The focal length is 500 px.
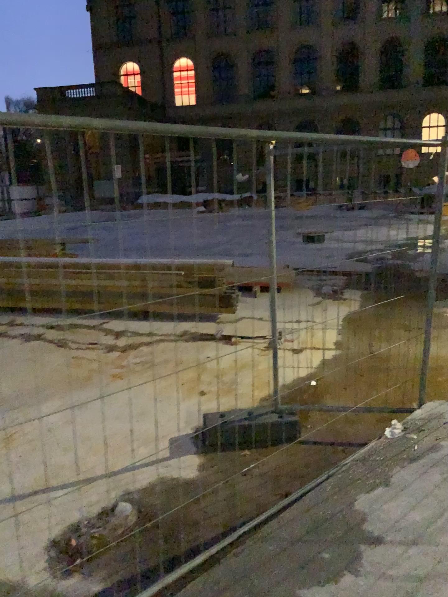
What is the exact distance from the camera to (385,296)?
117 inches

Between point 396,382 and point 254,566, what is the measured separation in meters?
1.66

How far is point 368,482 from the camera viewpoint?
2.55 meters

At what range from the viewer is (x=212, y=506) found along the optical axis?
8.56 feet

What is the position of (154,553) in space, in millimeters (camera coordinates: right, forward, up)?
(-331, 2383, -1253)

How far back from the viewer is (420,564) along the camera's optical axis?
2.00m

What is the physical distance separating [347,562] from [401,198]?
1.93 metres

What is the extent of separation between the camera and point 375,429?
3262mm

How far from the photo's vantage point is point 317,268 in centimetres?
251

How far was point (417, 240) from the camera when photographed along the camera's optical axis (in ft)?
9.75

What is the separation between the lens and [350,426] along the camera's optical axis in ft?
10.8

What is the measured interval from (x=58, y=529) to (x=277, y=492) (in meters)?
1.18

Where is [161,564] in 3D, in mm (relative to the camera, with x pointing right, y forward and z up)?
(-287, 2301, -1264)

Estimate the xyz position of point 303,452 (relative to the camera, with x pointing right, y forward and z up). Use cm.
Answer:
(50, 306, -99)

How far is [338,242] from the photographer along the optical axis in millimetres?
2553
